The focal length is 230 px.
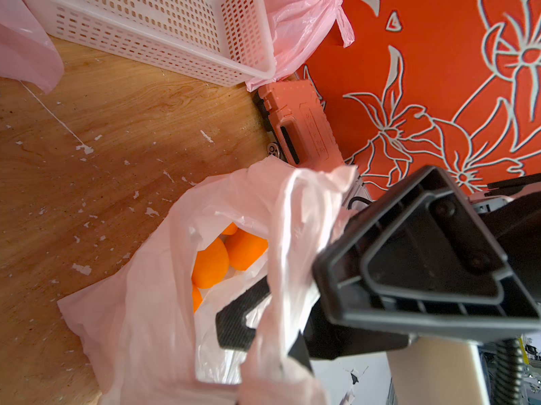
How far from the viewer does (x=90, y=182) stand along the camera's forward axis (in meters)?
0.298

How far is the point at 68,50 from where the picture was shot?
0.307 m

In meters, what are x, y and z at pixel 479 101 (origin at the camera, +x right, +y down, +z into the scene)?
(0.509, -0.229, 0.518)

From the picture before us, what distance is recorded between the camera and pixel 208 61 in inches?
13.94

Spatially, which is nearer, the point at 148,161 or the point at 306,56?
the point at 148,161

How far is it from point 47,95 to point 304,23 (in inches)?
16.49

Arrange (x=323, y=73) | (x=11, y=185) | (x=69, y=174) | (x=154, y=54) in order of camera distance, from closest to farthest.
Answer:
(x=11, y=185)
(x=69, y=174)
(x=154, y=54)
(x=323, y=73)

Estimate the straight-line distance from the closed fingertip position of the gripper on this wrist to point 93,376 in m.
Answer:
0.297

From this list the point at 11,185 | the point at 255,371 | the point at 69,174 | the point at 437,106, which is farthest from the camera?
the point at 437,106

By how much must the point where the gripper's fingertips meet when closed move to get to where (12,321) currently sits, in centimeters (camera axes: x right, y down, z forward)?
(-25.8, 6.1, 14.3)

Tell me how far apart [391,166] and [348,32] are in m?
0.390

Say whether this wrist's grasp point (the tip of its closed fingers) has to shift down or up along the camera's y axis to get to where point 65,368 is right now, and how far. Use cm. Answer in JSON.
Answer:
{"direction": "down", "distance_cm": 11.7}

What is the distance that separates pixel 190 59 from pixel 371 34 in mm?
492

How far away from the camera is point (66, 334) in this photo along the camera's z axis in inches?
10.28

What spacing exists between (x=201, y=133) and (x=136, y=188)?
0.470 ft

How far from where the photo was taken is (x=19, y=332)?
0.793ft

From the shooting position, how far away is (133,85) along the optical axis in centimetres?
35.2

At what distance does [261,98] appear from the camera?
19.48 inches

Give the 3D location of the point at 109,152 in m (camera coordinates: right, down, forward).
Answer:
(-0.216, -0.064, 0.317)

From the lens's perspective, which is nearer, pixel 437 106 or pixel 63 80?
pixel 63 80

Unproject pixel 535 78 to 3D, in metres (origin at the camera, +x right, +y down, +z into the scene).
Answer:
(0.570, -0.249, 0.450)

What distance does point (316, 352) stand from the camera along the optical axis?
13.7 cm

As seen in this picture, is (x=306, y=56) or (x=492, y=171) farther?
(x=492, y=171)

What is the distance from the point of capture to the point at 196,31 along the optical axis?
0.442m

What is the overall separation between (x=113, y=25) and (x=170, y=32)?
0.593 ft

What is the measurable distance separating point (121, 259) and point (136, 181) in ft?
0.331

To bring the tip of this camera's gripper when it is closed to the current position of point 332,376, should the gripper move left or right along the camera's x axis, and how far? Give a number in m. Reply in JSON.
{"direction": "right", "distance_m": 0.137}
